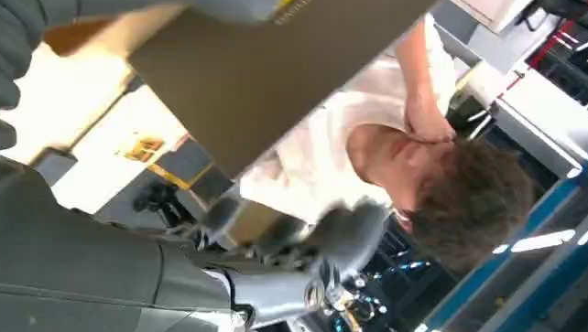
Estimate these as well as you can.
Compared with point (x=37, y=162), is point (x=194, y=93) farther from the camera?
no
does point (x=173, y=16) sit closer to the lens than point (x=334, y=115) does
yes
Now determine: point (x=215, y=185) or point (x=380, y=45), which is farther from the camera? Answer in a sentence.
Point (x=215, y=185) is the more distant one.
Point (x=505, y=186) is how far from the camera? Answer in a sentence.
That's 62.8 centimetres.
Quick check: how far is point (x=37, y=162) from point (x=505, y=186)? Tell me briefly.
Just about 67.8 centimetres.
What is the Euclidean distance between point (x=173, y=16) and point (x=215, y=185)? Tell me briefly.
About 143.1 centimetres apart.
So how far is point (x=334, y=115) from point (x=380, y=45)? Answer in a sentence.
The distance is about 46.9 centimetres.
